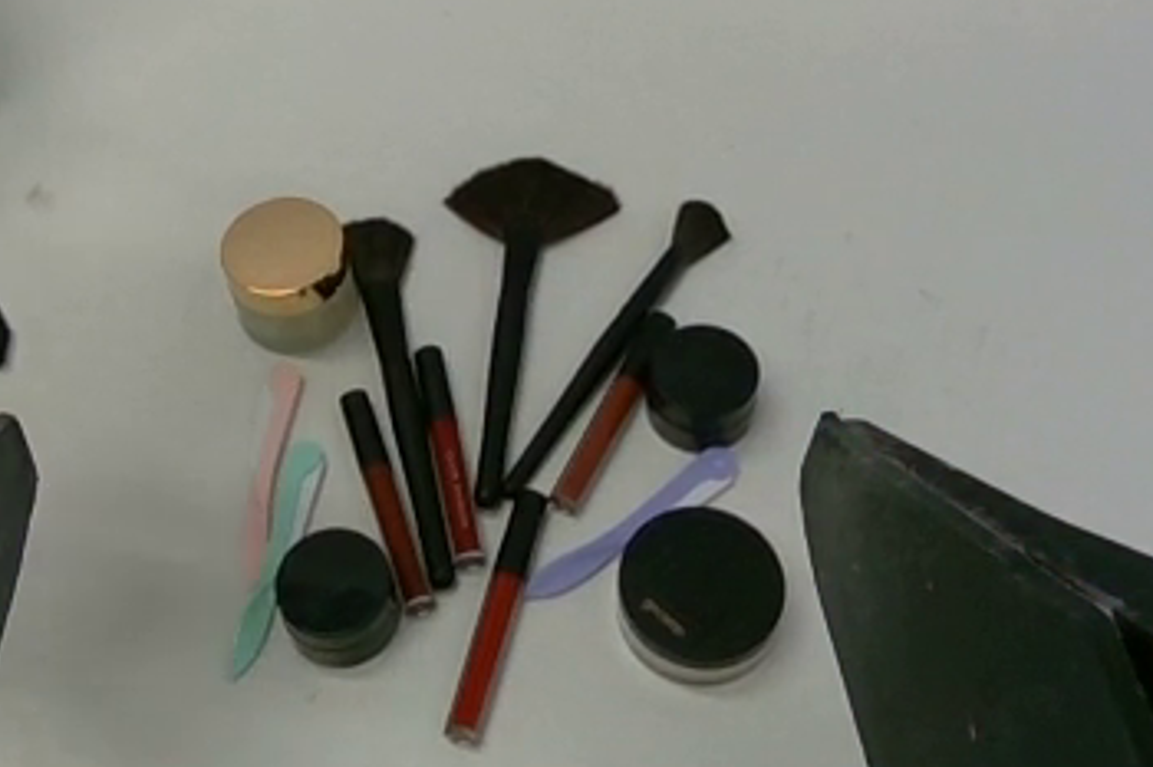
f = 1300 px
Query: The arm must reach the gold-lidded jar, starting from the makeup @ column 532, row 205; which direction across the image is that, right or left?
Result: left
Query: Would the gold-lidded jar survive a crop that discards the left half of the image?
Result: no
